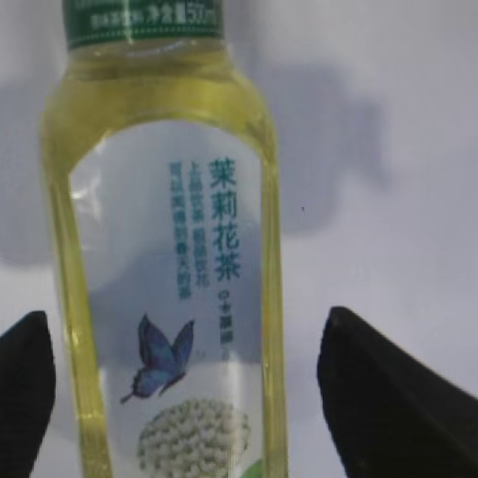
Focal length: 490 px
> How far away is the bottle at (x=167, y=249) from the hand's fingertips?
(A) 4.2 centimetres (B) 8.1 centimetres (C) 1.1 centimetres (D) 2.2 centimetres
D
